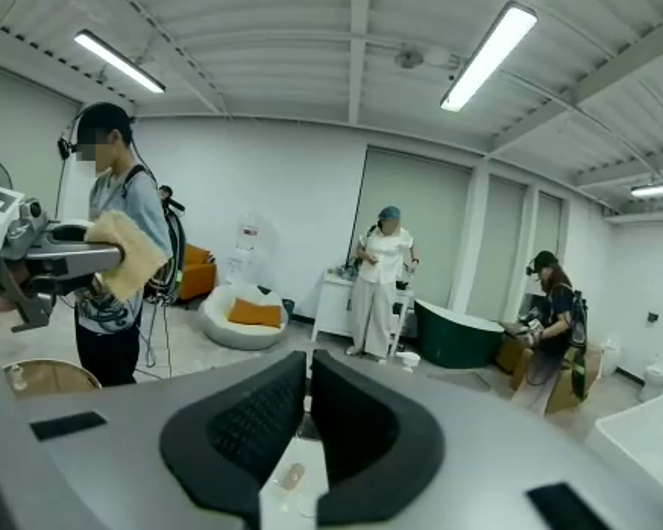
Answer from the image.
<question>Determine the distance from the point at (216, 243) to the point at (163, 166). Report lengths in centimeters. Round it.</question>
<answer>163 centimeters</answer>
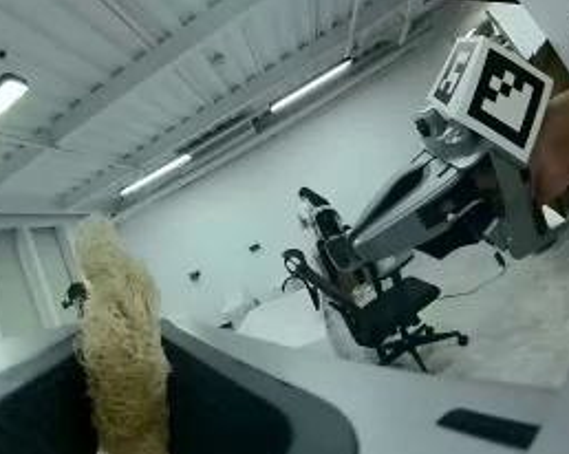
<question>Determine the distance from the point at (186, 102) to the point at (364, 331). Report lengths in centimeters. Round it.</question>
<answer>278 centimeters</answer>
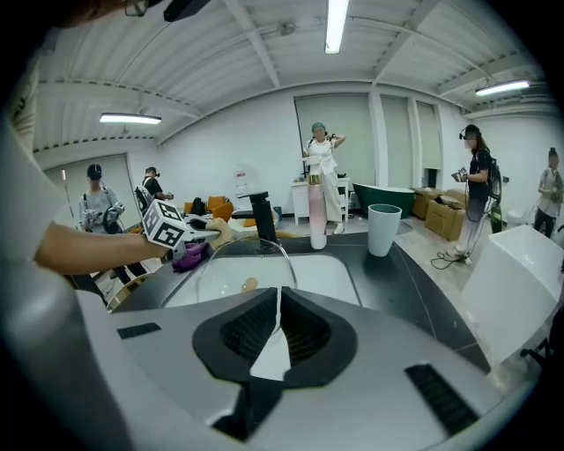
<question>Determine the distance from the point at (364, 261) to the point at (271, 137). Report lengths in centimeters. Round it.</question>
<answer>288 centimeters</answer>
